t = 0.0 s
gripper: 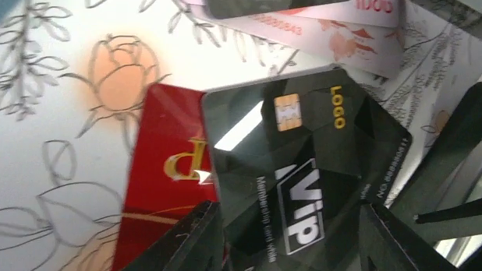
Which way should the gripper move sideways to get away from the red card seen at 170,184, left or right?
right
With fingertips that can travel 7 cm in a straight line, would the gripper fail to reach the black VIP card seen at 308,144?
no
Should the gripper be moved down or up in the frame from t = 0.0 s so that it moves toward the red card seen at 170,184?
up
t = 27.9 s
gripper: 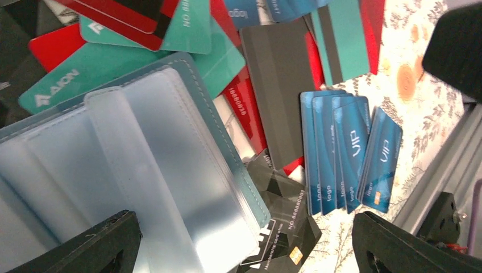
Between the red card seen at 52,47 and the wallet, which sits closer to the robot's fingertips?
the wallet
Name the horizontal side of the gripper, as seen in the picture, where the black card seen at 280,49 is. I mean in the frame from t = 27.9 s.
right
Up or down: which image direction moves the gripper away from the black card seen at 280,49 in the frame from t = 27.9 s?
down
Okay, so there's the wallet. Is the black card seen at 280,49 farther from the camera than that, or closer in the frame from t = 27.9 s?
farther
